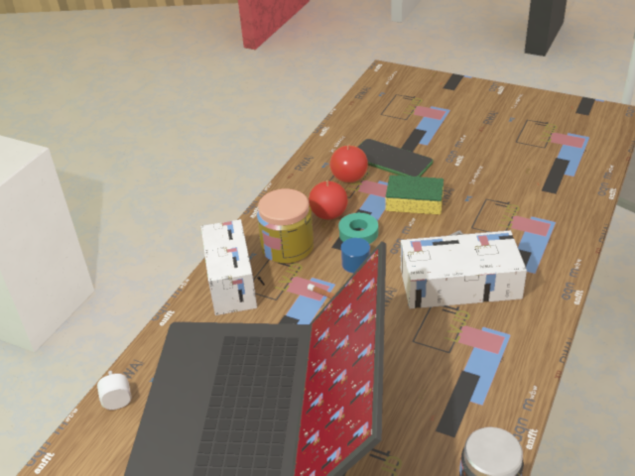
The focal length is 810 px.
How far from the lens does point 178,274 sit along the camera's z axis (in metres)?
2.68

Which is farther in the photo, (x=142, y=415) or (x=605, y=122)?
(x=605, y=122)

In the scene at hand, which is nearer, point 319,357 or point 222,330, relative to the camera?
point 319,357

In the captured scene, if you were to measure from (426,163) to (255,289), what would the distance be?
444 millimetres

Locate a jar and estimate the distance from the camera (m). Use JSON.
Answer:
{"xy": [285, 225], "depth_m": 1.296}

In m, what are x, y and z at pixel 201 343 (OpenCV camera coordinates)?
(-0.172, 0.157, 1.204)

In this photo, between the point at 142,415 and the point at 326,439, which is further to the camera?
the point at 142,415

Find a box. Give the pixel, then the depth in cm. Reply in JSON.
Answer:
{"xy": [228, 267], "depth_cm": 123.7}

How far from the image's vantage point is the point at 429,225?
140.4cm

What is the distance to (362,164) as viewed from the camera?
147.7 cm

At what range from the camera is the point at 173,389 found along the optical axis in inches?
44.87

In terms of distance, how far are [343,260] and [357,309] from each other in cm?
25.3

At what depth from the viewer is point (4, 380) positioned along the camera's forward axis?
2.37 metres

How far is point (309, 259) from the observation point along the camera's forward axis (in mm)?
1353

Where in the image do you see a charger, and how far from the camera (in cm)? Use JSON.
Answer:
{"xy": [114, 391], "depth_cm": 110.9}

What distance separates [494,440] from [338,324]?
28.8 centimetres

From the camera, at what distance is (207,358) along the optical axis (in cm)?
118.0

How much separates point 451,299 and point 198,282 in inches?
16.16

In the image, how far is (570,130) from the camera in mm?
1608

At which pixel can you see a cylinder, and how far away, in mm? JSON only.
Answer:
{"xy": [354, 253], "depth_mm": 1301}

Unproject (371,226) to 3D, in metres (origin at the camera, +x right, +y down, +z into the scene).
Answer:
(0.093, -0.020, 1.380)
